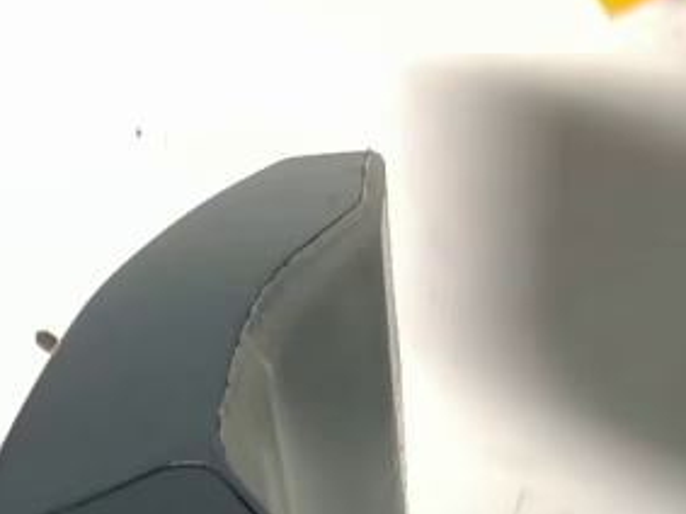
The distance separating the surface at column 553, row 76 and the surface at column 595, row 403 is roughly 9 centimeters.
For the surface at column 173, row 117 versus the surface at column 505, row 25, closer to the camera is the surface at column 505, row 25.
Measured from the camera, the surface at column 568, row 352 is 23 centimeters away.
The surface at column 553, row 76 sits 20 centimeters from the camera.
